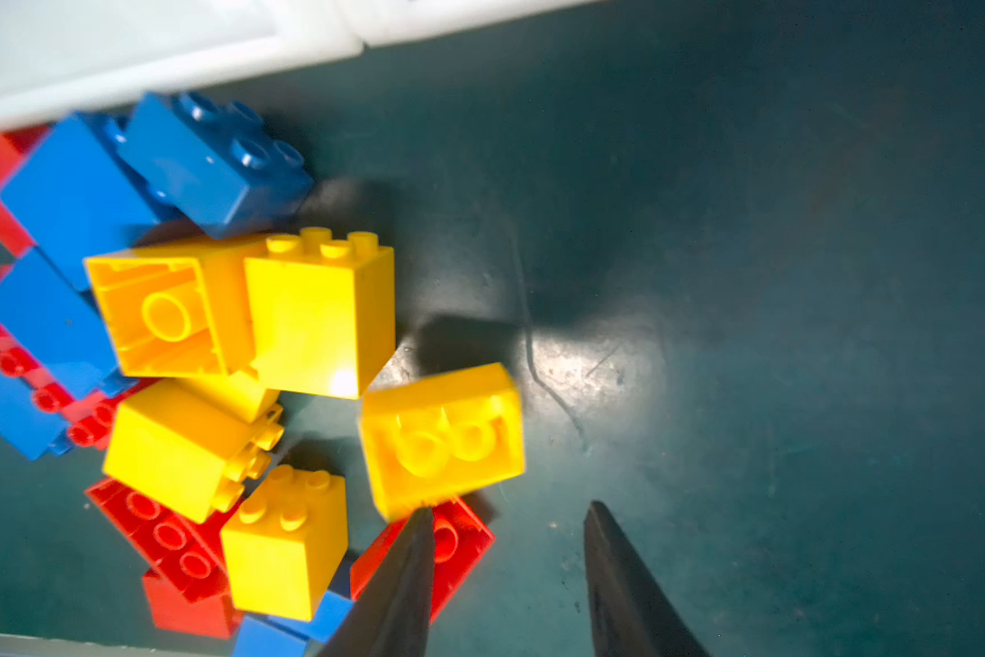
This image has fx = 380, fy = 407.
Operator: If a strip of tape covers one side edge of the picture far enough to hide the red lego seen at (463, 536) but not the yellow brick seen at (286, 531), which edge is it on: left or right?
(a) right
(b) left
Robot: a
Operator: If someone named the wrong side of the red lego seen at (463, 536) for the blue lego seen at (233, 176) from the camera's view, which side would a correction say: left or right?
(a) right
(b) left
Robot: b
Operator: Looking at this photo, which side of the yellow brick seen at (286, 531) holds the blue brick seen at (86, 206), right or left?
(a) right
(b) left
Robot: b
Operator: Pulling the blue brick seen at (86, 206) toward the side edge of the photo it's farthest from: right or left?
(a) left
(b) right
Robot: b
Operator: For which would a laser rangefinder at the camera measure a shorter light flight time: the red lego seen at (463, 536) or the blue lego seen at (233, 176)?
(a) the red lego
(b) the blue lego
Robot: b
